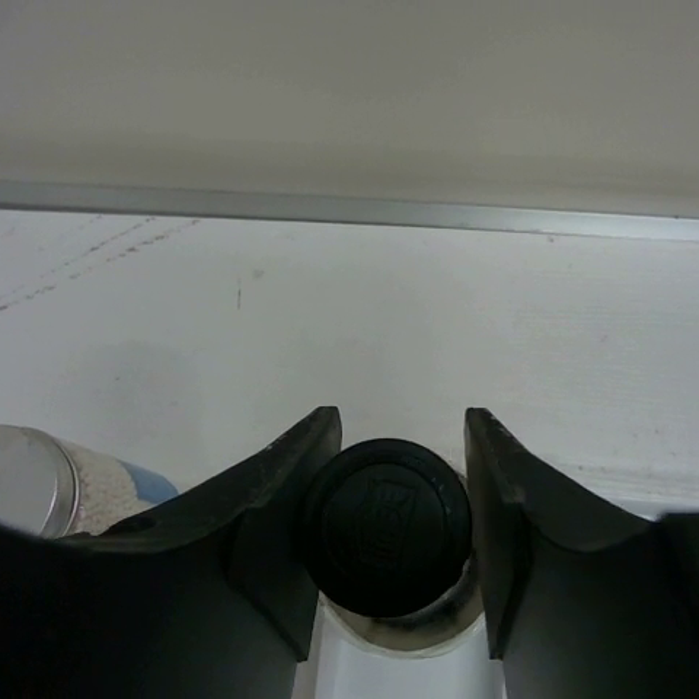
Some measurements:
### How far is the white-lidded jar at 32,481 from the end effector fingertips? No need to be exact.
About 157 mm straight-line.

